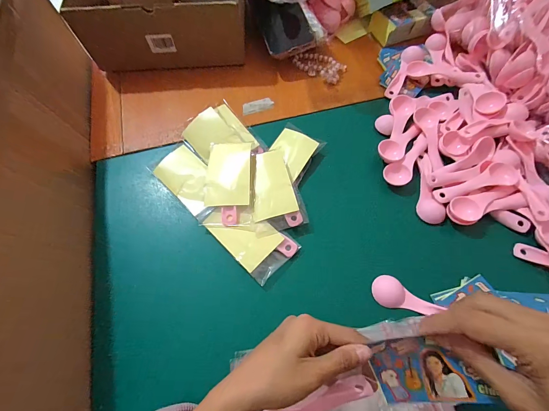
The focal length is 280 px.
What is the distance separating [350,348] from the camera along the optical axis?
224mm

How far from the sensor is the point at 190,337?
0.320 meters

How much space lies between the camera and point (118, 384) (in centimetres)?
29.6

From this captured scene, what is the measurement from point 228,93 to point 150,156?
167 mm

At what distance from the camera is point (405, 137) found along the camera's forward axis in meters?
0.402

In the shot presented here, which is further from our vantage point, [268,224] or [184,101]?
[184,101]

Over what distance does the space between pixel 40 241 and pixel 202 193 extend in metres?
0.180

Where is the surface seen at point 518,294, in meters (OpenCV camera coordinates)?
(0.286, 0.104, 0.322)

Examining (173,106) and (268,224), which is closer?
(268,224)

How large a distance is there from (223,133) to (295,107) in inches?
5.07

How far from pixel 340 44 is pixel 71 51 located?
18.18 inches

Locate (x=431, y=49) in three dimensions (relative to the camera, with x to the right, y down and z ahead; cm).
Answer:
(27.0, -26.9, 47.4)

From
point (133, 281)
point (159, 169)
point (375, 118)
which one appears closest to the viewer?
point (133, 281)

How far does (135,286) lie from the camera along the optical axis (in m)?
0.339

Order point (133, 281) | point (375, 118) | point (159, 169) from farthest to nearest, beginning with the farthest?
point (375, 118) → point (159, 169) → point (133, 281)

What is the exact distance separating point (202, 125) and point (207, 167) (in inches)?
2.68

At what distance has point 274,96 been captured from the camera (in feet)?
1.499

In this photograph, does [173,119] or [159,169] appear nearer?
[159,169]

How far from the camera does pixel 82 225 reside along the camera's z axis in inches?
14.41

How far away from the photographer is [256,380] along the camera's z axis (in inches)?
8.12

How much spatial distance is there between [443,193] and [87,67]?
24.08 inches

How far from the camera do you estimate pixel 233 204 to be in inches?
13.84

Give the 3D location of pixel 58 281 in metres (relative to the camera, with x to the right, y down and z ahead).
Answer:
(-0.233, 0.082, 0.298)
